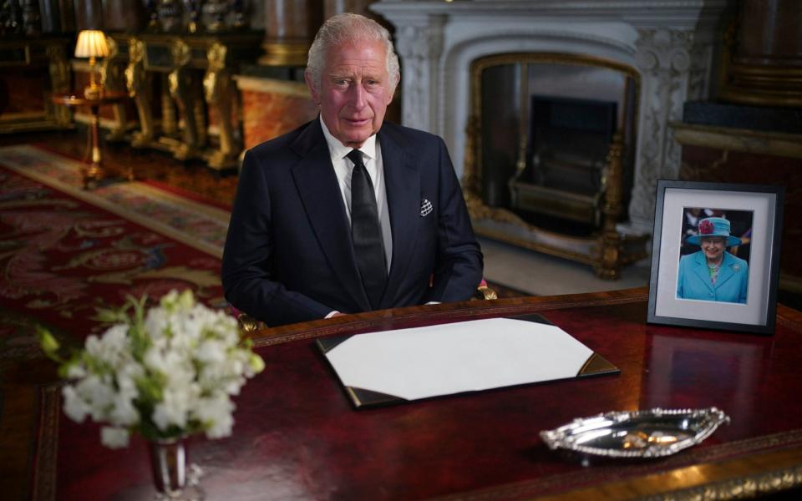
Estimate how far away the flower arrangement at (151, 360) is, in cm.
90.0
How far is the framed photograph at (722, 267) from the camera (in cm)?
164.7
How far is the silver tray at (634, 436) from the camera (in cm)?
122.4
